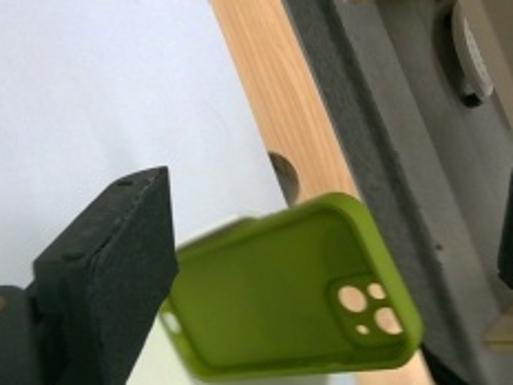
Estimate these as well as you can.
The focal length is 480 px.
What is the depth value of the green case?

The range from the camera to the green case is 22.3 cm.

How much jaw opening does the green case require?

Side to side, the width of the green case is about 7.7 cm.

